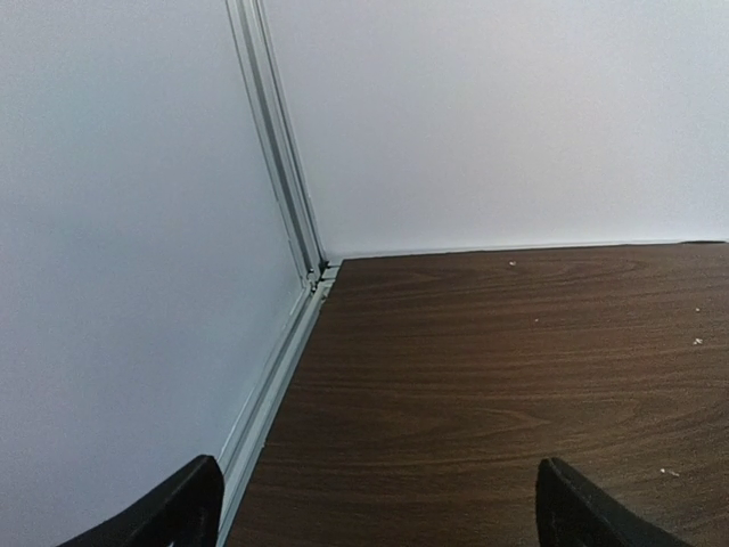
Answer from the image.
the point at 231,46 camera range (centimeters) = 33.9
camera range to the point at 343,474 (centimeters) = 23.0
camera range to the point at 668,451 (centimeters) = 18.6
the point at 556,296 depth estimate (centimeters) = 34.6
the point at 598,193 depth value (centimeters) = 40.0
